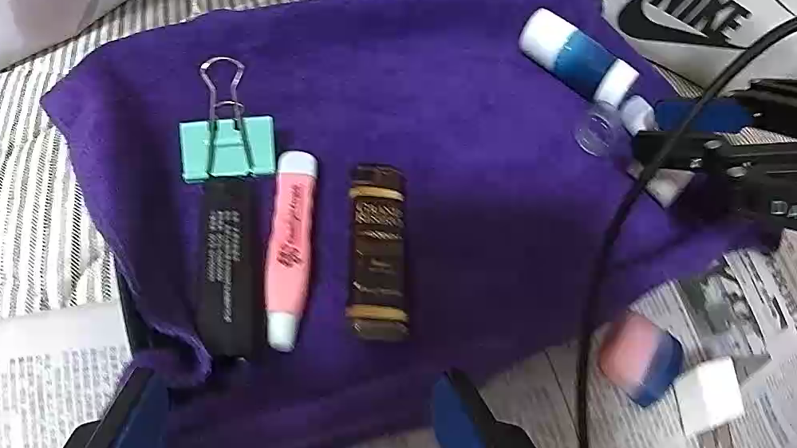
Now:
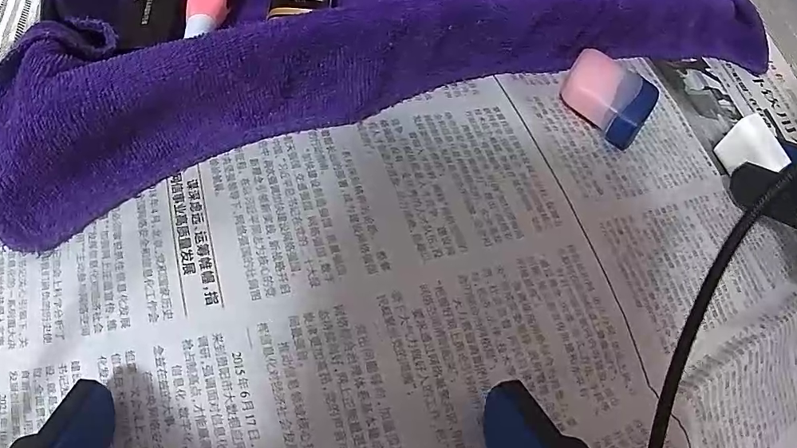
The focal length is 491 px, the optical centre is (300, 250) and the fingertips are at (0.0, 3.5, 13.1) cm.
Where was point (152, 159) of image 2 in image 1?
out of view
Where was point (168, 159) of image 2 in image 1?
out of view
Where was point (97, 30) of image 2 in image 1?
[187, 344]
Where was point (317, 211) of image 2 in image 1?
out of view
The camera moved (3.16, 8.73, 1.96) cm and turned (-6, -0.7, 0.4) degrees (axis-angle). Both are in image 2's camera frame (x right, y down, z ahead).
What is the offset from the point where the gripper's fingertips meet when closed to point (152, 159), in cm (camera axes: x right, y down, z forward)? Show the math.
Same point in image 1: out of view, so can't triangulate
Depth by eye ≈ 13.9 cm
Right of the camera ≈ -4.4 cm
Down from the camera ≈ -2.7 cm
From the fingertips = (right, down, depth) − fingertips = (-4.4, -2.7, 13.9) − (0.0, 3.5, 13.1) = (-4.4, -6.2, 0.8) cm
Between the fingers? no
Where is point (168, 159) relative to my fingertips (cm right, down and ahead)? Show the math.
Same point in image 1: out of view, so can't triangulate
Depth by eye ≈ 14.1 cm
Right of the camera = (x − centre x) × depth ÷ focal length = (168 − 300) × 14.1 ÷ 491 = -3.8 cm
Down from the camera = (y − centre y) × depth ÷ focal length = (159 − 250) × 14.1 ÷ 491 = -2.6 cm
From the fingertips = (right, down, depth) − fingertips = (-3.8, -2.6, 14.1) − (0.0, 3.5, 13.1) = (-3.8, -6.1, 1.0) cm
Between the fingers? no
